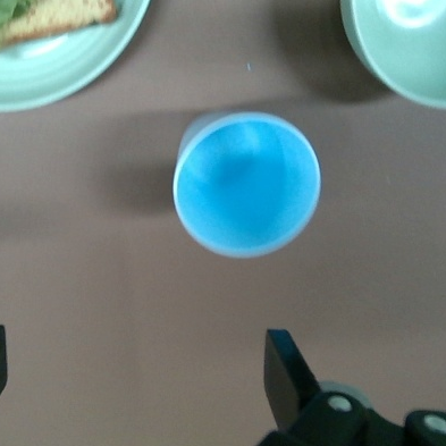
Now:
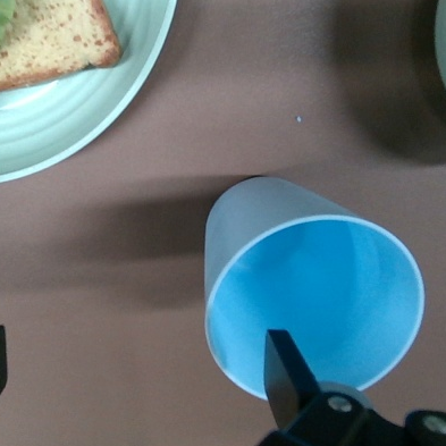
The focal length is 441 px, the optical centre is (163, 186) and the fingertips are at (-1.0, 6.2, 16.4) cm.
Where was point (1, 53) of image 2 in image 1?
[31, 12]
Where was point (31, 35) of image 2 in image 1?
out of view
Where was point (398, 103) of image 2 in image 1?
[324, 58]
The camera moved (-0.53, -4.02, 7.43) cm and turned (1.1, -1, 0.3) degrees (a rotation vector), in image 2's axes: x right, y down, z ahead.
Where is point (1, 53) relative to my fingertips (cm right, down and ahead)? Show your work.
Same point in image 1: (31, 12)
Lens distortion: small
Corrected for the turn = (31, 12) rotated by (-1.1, 1, -0.3) degrees = (39, 23)
Parallax in x = 39 - 1 = 38 px
Pixels from centre = 39 - 163 = -124 px
Depth = (focal length · move right - pixels from centre · move ahead) / parallax = (441 · (-0.53) - (-124) · 7.43) / 38 = (-233.73 - (-921.32)) / 38 = 687.59 / 38 = 18.1 cm
Right of the camera = (x - centre x) · depth / focal length = (1 - 163) · 18.1 / 441 = -6.6 cm
Down from the camera = (y - centre y) · depth / focal length = (53 - 186) · 18.1 / 441 = -5.5 cm
Offset = (right, down, depth) - fingertips = (-6.6, -5.5, 18.1) - (-1.0, 6.2, 16.4) = (-5.6, -11.7, 1.7) cm
If I closed now, would that point be between the fingertips? no
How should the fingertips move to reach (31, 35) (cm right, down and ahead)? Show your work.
Same point in image 1: out of view, so can't triangulate
Depth by eye ≈ 17.9 cm
Right of the camera = (x - centre x) · depth / focal length = (31 - 163) · 17.9 / 441 = -5.4 cm
Down from the camera = (y - centre y) · depth / focal length = (35 - 186) · 17.9 / 441 = -6.1 cm
Offset = (right, down, depth) - fingertips = (-5.4, -6.1, 17.9) - (-1.0, 6.2, 16.4) = (-4.4, -12.3, 1.5) cm
If I closed now, would that point be between the fingertips? no
